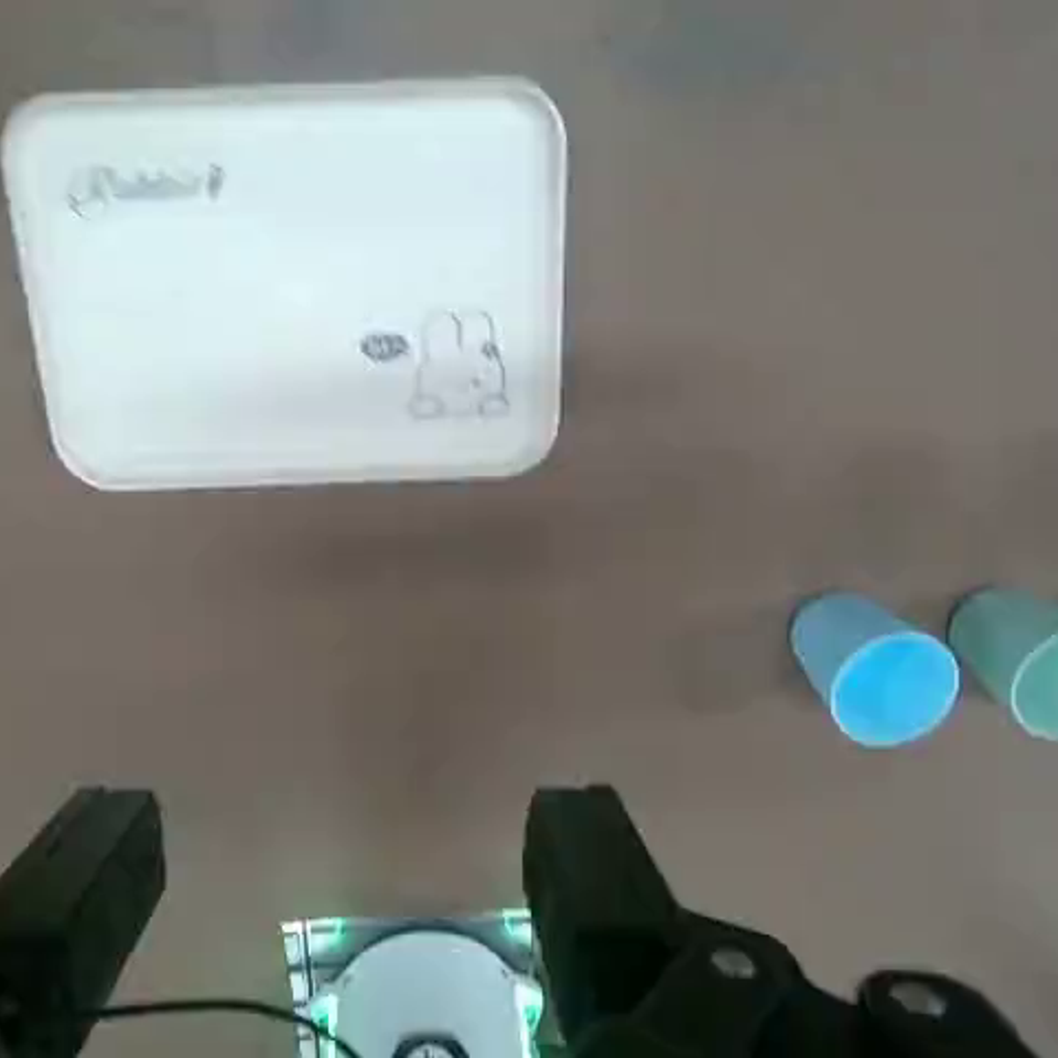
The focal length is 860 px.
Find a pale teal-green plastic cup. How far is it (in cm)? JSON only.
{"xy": [1039, 660], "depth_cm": 50.9}
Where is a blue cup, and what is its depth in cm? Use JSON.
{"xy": [887, 682], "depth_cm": 51.6}
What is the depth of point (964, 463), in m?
0.544
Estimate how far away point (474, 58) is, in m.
0.457
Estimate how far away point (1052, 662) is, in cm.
51.5
